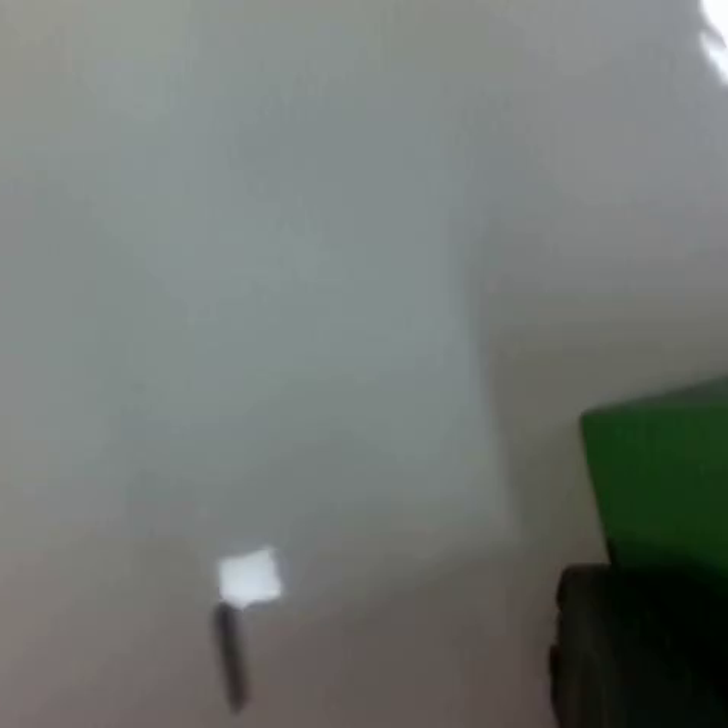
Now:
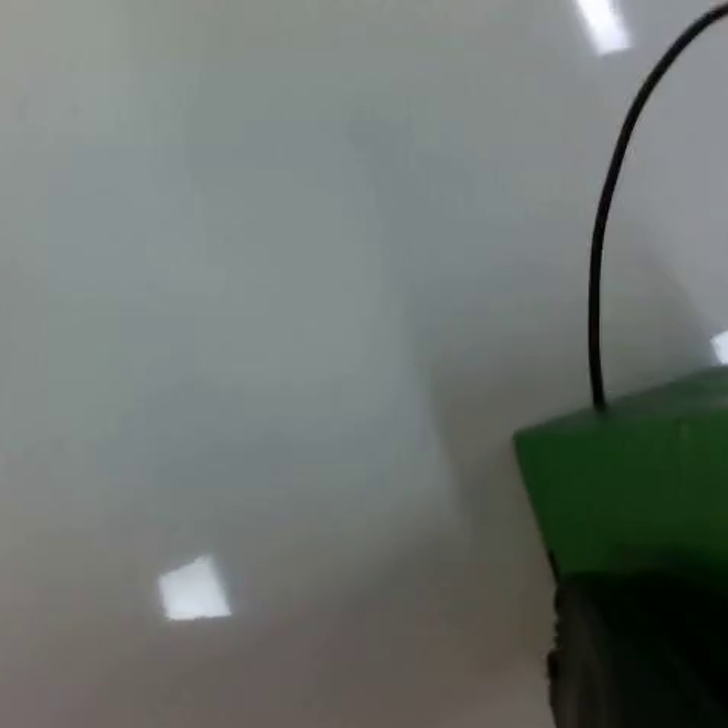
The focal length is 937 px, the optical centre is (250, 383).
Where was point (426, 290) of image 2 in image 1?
out of view
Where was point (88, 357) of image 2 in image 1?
[500, 272]
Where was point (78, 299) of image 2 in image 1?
[495, 218]
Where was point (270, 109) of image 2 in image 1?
[660, 64]
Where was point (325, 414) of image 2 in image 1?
[693, 351]
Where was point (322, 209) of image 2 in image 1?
[699, 161]
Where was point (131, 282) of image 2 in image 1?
[538, 208]
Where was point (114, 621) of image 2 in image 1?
[511, 512]
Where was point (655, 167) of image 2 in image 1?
out of view
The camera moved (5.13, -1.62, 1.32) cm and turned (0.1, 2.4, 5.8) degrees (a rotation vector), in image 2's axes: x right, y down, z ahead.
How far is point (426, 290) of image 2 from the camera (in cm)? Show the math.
Match in image 1: out of view, so can't triangulate
Depth: about 14.8 cm
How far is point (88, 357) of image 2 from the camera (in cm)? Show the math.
Match in image 1: (500, 272)
Lens distortion: small
With the camera's turn undone = (500, 272) rotated by (-0.1, -2.4, -5.8) degrees = (446, 252)
Shift in x = 446 - 88 = 358 px
Pixels from centre = 446 - 250 = 196 px
Depth = (focal length * move right - pixels from centre * move ahead) / shift = (937 * 5.13 - 196 * 1.32) / 358 = (4806.81 - 258.72) / 358 = 4548.09 / 358 = 12.7 cm
